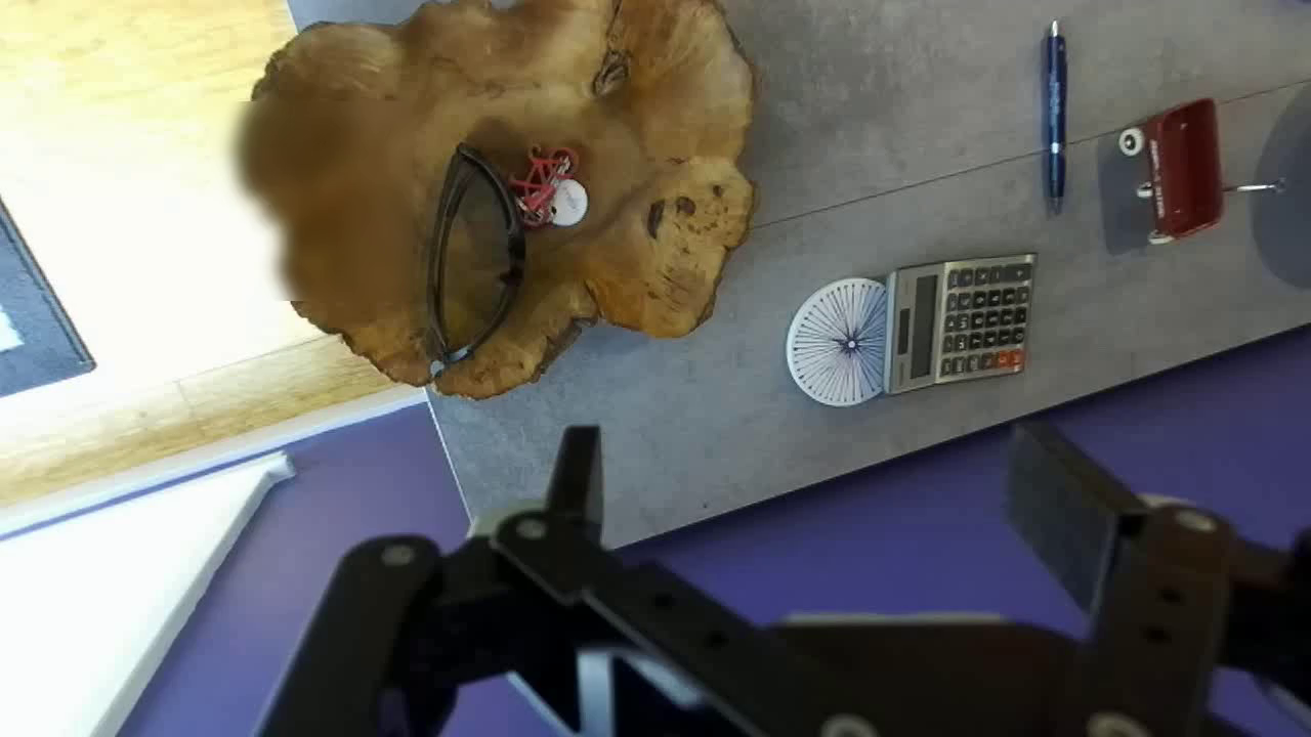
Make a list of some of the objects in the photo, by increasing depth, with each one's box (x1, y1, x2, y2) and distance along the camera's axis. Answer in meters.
black sunglasses: [423, 143, 525, 378], 0.474 m
red keychain: [509, 146, 583, 228], 0.493 m
blue pen: [1045, 20, 1067, 214], 0.564 m
red toy wagon: [1119, 98, 1284, 245], 0.591 m
silver calculator: [884, 254, 1035, 394], 0.593 m

